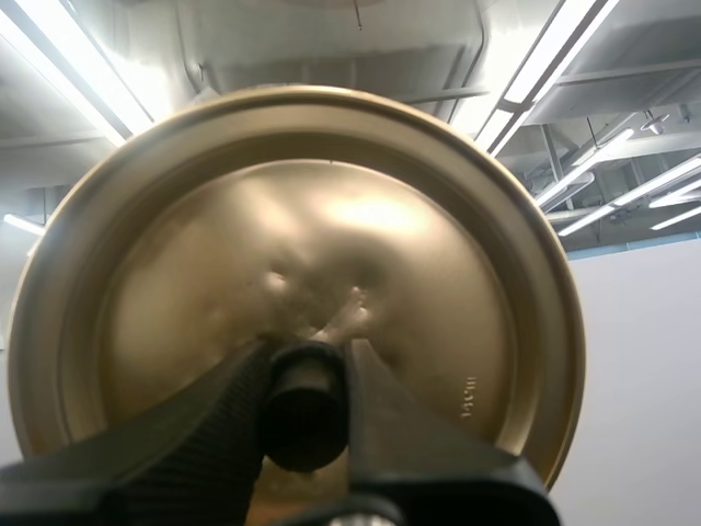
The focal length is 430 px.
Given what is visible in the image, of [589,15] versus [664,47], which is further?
[664,47]

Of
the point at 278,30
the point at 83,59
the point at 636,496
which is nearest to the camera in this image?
the point at 636,496

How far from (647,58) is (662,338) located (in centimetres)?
232.6

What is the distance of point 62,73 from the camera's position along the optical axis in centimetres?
143.9

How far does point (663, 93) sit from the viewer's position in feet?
8.279

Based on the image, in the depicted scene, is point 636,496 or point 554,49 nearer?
point 636,496

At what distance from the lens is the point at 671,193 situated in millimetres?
3853

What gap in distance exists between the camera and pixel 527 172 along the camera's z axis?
377.6 centimetres

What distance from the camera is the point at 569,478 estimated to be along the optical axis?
1.606 feet

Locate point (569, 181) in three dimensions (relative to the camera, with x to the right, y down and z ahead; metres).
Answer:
(1.638, -0.626, 3.294)

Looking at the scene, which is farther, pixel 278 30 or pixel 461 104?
pixel 461 104

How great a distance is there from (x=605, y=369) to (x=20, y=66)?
7.128ft

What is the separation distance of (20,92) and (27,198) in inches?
58.00

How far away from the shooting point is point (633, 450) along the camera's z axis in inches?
19.58

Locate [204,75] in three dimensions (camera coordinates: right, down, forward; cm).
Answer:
(-68.4, -83.1, 188.1)

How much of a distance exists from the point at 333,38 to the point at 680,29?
5.486 feet

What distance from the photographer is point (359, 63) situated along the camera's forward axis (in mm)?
1947

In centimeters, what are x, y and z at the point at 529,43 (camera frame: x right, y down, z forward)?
(81.2, -103.7, 200.2)

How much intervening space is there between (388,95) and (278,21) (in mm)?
694

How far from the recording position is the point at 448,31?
6.061 feet

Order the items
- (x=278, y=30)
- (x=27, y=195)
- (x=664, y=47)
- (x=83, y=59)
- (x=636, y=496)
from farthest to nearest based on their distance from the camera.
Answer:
1. (x=27, y=195)
2. (x=664, y=47)
3. (x=278, y=30)
4. (x=83, y=59)
5. (x=636, y=496)

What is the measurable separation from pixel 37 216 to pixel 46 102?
1.538 meters

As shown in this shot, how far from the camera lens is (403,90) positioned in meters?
2.163
